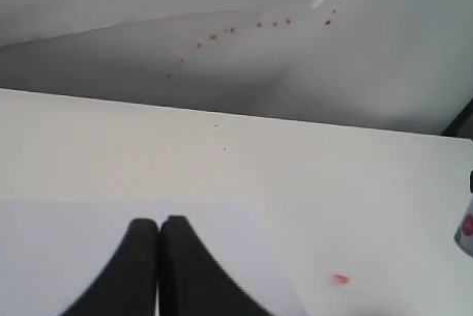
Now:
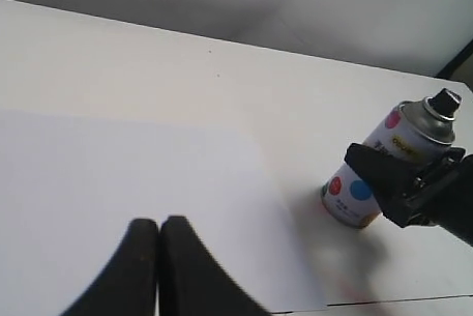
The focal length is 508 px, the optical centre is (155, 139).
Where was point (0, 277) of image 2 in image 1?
out of view
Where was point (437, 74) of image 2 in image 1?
[443, 131]
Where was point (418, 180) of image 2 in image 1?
moved
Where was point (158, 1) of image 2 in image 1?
[165, 80]
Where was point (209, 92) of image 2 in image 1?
[216, 168]
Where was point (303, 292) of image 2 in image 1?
out of view
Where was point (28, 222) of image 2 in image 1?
[43, 312]
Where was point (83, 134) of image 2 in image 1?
[95, 218]
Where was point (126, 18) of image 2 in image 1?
[135, 97]
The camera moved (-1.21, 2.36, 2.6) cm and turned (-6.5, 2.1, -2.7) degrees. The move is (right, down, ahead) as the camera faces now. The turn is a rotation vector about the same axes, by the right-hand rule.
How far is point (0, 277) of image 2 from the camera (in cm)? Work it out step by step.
Match in image 1: out of view, so can't triangulate
Depth ≈ 36.8 cm
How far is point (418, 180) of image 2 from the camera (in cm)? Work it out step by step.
Match in image 1: it moved, so can't triangulate
Depth ≈ 42.7 cm
